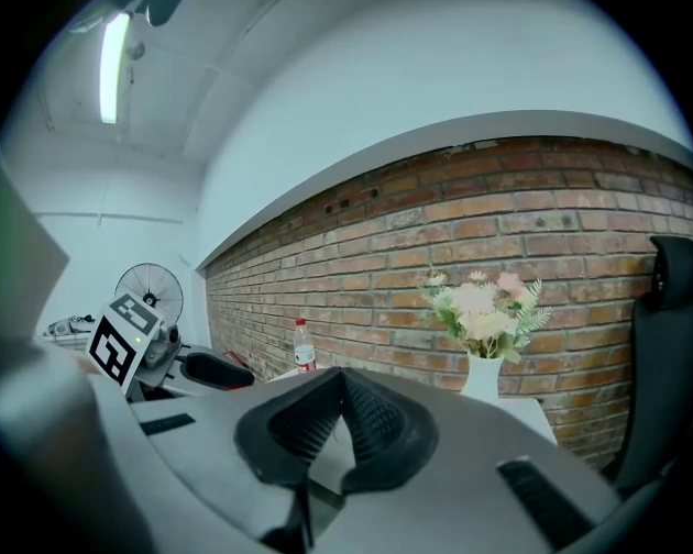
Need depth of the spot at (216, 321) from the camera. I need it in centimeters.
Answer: 152.9cm
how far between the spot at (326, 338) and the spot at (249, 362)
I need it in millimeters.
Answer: 855mm
